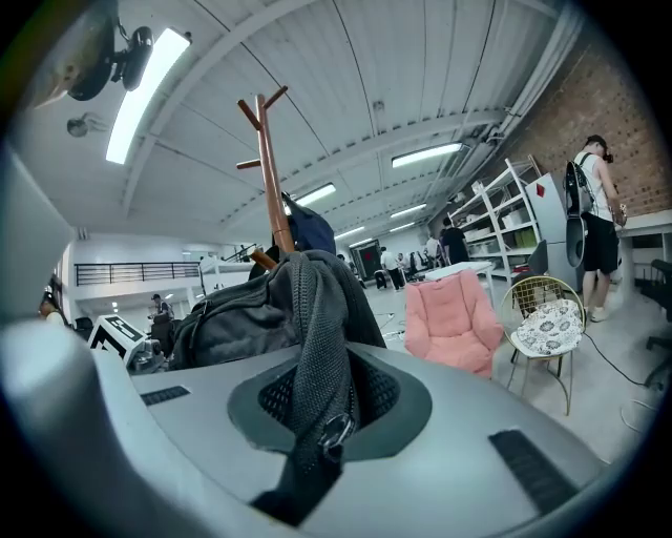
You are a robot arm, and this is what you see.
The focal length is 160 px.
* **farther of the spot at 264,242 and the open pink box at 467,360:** not in this picture
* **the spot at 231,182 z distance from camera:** 6.6 feet
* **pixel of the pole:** 272,173
